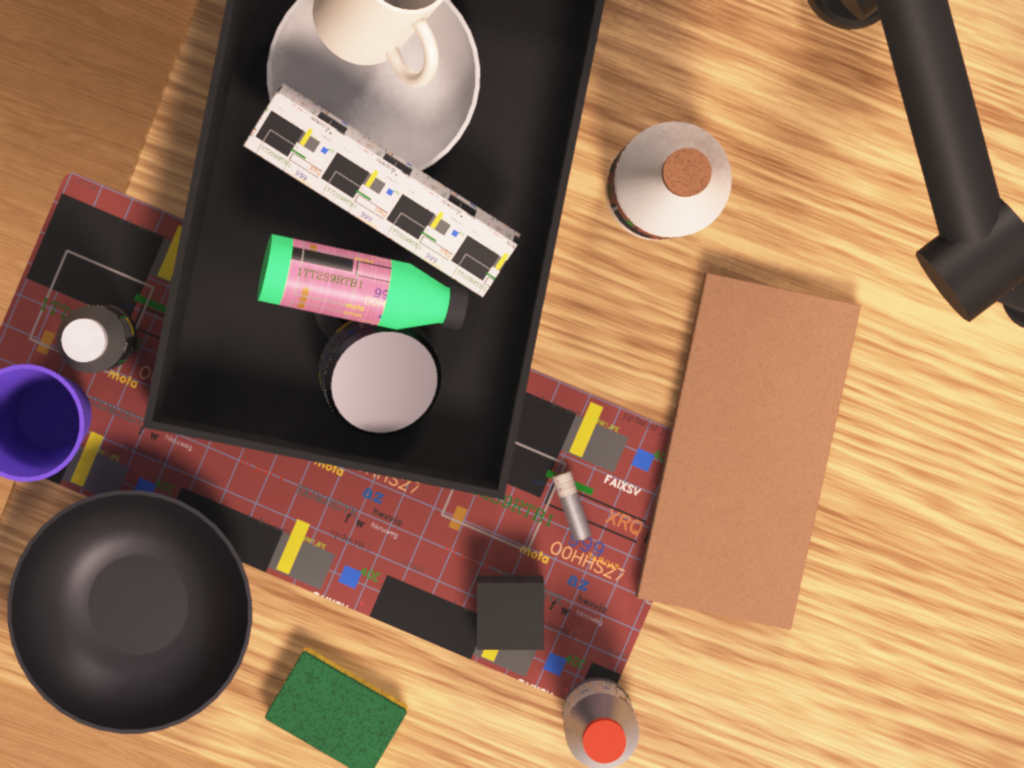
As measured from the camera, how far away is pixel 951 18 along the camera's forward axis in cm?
152.5

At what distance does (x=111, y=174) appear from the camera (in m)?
2.76

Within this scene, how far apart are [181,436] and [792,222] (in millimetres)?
475

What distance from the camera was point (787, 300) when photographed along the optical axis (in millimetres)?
1894

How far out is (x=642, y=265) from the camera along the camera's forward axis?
191.5cm

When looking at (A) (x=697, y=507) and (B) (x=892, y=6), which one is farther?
(A) (x=697, y=507)

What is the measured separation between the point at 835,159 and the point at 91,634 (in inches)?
25.50

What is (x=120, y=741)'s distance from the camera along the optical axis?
278.3 cm

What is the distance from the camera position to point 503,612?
6.154ft

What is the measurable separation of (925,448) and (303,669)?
0.48 m

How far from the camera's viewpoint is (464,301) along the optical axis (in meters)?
1.84

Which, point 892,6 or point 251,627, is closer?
point 892,6

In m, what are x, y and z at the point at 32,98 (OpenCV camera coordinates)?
(-0.506, -0.301, 2.754)

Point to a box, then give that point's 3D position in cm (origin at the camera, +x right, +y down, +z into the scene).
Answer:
(382, 190), at (-9.1, -13.6, 183.1)

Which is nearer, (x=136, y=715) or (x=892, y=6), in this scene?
(x=892, y=6)

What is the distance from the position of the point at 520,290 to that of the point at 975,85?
0.36 meters

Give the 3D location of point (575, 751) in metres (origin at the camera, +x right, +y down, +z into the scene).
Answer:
(0.045, 0.259, 1.838)

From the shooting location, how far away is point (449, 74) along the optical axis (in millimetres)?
1894
